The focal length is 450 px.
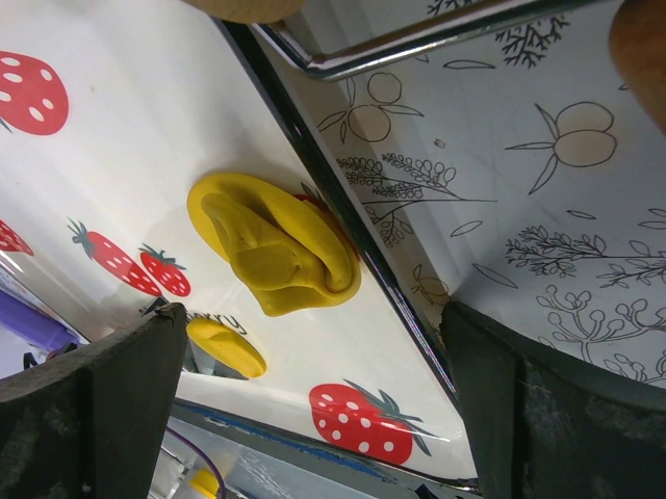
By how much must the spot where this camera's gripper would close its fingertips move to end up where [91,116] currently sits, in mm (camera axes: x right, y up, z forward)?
(-82, 68, 11)

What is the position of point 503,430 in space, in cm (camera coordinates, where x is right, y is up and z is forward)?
(3.8, -4.1, 10.2)

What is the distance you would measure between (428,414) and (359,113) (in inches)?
6.04

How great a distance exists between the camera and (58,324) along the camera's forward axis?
493 mm

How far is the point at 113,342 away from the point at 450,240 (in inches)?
3.59

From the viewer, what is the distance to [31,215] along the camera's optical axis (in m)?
0.268

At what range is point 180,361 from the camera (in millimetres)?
140

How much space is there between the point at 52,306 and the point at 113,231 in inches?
7.92

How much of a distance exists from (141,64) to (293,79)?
51 mm

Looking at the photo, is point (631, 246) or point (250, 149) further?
point (250, 149)

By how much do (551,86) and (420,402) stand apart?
0.155 meters

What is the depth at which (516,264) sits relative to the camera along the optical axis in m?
0.123

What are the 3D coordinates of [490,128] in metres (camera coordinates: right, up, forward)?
(0.034, 0.026, 0.098)

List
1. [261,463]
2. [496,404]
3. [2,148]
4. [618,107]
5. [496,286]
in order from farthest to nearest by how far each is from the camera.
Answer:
[261,463]
[2,148]
[496,286]
[496,404]
[618,107]

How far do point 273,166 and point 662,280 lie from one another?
104 millimetres

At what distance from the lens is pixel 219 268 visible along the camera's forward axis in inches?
7.89

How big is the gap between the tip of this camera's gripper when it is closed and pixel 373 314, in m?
0.029

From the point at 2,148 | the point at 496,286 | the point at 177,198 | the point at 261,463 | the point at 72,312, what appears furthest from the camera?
the point at 261,463

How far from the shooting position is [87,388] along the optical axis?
0.274ft

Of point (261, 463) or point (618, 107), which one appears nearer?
point (618, 107)

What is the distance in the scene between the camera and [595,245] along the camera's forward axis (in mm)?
108

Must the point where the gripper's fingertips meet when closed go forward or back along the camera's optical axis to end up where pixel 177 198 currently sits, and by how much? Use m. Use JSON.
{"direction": "forward", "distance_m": 0.024}

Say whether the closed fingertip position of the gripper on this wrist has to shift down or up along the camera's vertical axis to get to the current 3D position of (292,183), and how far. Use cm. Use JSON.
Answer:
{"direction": "up", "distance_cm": 4.0}

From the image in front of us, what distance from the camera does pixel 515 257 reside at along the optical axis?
0.121 metres

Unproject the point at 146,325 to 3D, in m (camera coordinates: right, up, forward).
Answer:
(-0.049, -0.020, 0.115)

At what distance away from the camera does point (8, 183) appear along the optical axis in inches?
9.73
